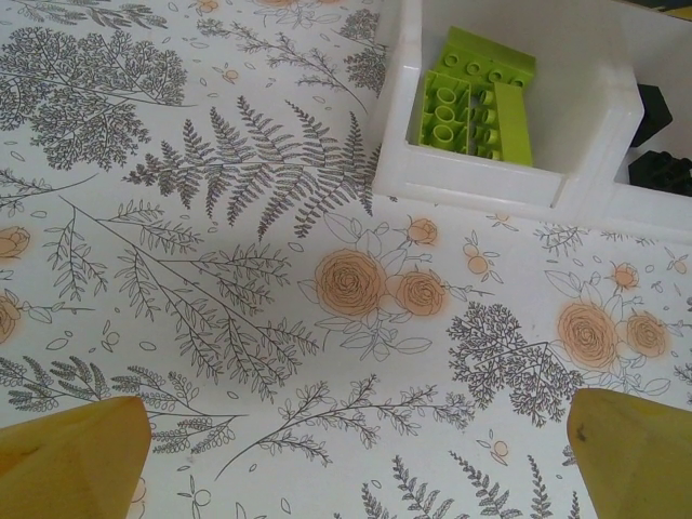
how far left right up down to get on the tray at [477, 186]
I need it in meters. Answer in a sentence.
In its own frame, the gripper should go toward the tray at [477, 186] by 0.068 m to the right and 0.007 m up.

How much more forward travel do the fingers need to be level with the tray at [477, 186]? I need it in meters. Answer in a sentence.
Along the gripper's pointing direction, the tray at [477, 186] lies ahead of the fingertips by 0.157 m.

